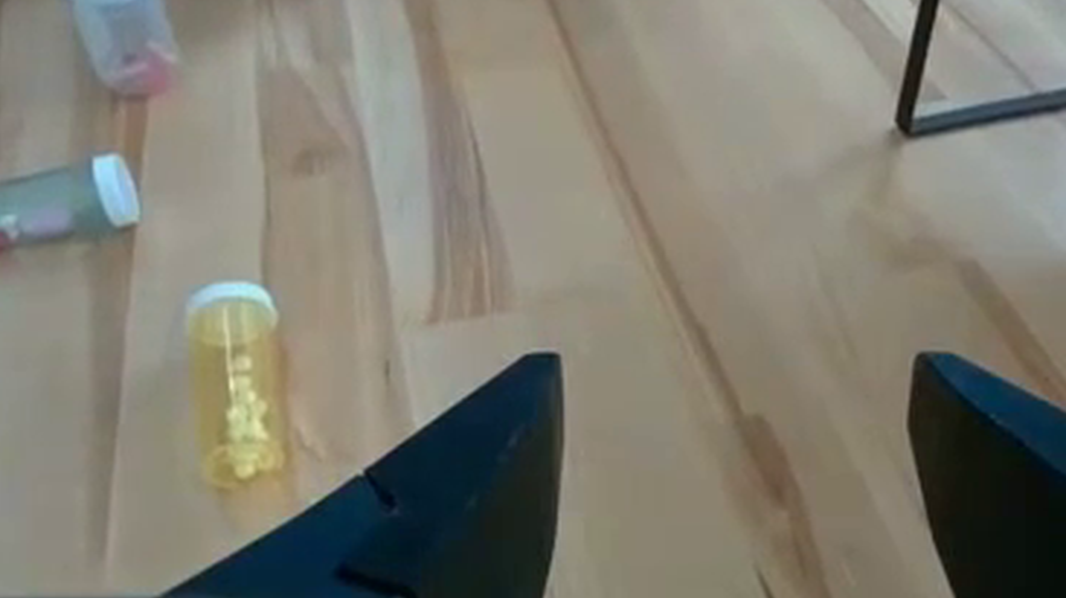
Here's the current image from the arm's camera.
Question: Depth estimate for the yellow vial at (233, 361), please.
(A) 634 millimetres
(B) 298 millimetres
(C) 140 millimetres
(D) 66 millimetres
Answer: B

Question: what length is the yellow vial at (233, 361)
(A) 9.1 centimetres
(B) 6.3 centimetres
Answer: B

